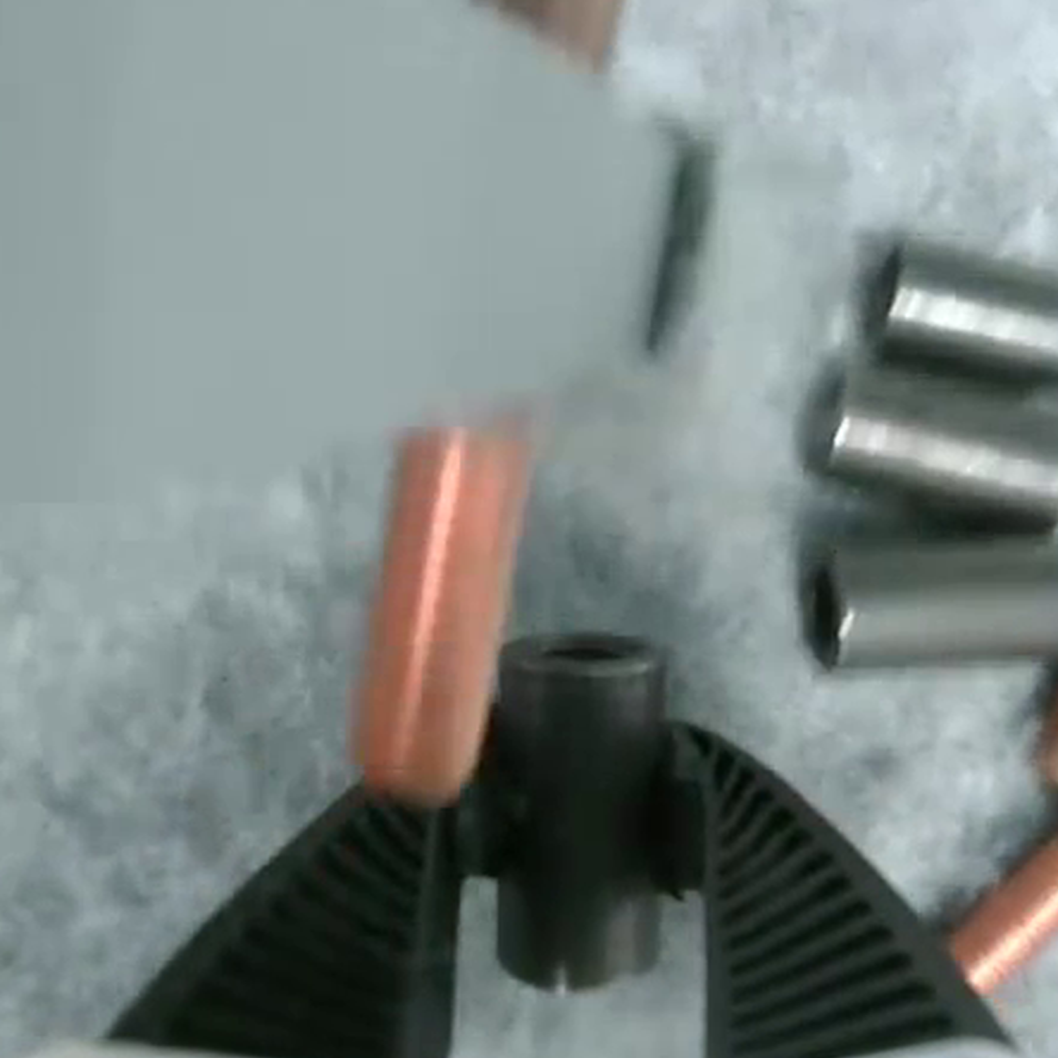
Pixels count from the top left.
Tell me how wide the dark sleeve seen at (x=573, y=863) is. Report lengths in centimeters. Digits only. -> 2.3
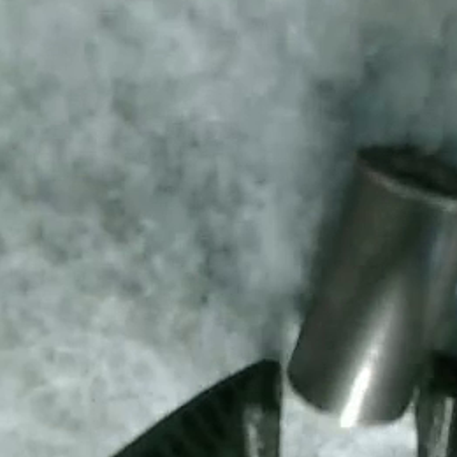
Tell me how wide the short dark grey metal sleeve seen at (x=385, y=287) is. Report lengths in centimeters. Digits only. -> 1.8
